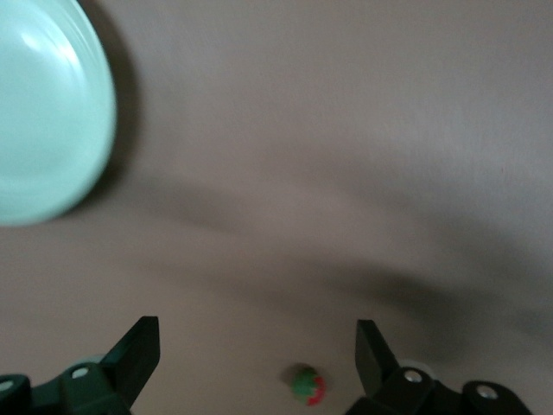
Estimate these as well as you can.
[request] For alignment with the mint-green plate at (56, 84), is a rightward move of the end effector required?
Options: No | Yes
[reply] No
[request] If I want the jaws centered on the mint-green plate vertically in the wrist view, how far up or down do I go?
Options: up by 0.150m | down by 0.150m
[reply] up by 0.150m
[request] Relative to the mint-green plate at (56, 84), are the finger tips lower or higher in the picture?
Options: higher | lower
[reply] lower
